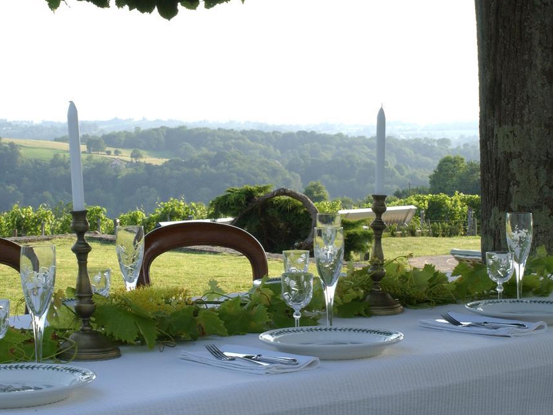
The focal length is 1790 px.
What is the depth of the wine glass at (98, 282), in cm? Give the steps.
Opposite edges: (101, 267), (101, 296)
True size: about 6.2 cm
Apparent size = 296 - 267 = 29 px
Depth = focal length * true size / apparent size = 1790 * 6.2 / 29 = 382.7 cm
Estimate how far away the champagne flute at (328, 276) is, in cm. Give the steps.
Opposite edges: (329, 225), (329, 326)
True size: about 21.1 cm
Apparent size = 326 - 225 = 101 px
Depth = focal length * true size / apparent size = 1790 * 21.1 / 101 = 374.0 cm
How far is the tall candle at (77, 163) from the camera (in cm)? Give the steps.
Opposite edges: (71, 100), (78, 211)
True size: about 22.0 cm
Apparent size = sqrt((78 - 71)^2 + (211 - 100)^2) = 111 px
Depth = focal length * true size / apparent size = 1790 * 22.0 / 111 = 354.8 cm
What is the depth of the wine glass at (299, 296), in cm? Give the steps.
Opposite edges: (297, 272), (297, 327)
True size: about 11.4 cm
Apparent size = 327 - 272 = 55 px
Depth = focal length * true size / apparent size = 1790 * 11.4 / 55 = 371.0 cm
